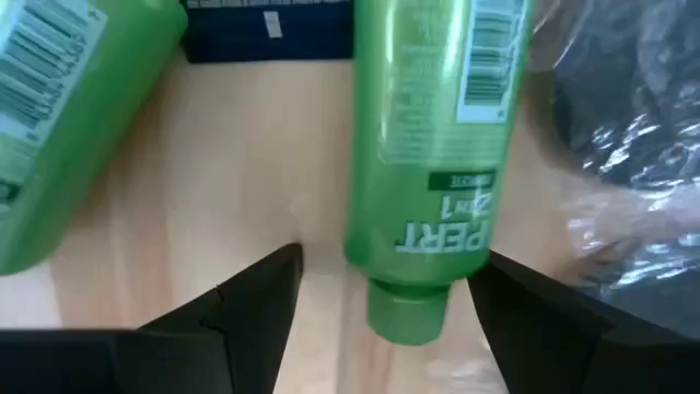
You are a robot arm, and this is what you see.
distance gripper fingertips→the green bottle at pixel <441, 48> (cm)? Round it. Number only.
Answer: 6
